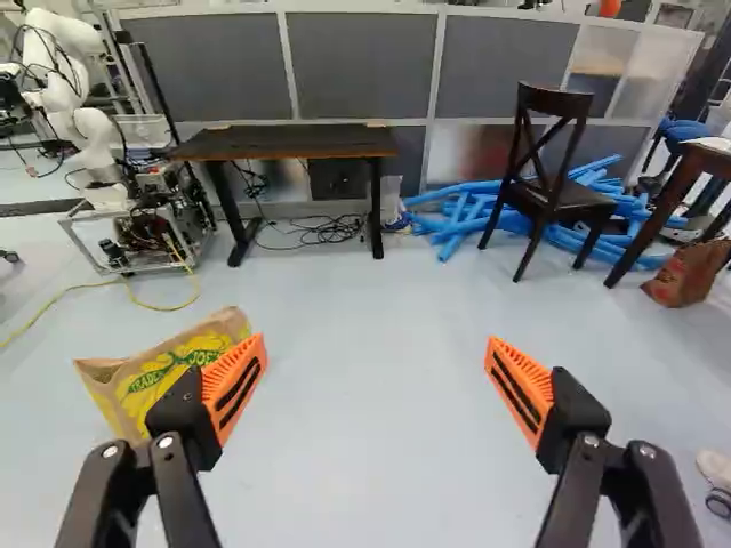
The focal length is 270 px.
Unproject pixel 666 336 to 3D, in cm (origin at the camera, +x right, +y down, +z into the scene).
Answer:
(138.4, 24.8, 125.2)

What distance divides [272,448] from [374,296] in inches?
31.91

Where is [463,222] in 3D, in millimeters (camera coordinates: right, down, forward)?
(574, -406, 1780)

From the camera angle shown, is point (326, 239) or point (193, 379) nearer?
point (193, 379)

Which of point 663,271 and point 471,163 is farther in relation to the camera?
point 471,163

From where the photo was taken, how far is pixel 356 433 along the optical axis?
940 mm

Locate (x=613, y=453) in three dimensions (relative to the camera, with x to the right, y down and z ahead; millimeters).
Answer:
(93, 66, 103)

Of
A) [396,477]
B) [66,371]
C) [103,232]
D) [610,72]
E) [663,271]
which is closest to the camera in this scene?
[396,477]

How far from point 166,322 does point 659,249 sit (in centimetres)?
284.3

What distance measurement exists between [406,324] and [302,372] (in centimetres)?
51.6

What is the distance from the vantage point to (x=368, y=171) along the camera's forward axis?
1825 mm

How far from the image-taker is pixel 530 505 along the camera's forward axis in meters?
0.776

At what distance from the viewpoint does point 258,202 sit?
6.564ft

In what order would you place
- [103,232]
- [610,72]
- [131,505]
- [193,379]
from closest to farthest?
[131,505] < [193,379] < [610,72] < [103,232]

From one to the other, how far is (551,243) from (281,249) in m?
1.821

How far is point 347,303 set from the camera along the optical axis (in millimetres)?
1418

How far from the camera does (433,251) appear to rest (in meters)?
1.797

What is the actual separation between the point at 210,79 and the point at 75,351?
1.589m

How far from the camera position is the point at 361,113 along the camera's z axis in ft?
5.718

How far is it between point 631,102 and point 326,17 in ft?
6.517

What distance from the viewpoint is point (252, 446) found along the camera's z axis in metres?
0.903

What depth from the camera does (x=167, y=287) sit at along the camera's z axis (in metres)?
1.482

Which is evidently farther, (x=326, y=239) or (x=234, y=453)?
(x=326, y=239)
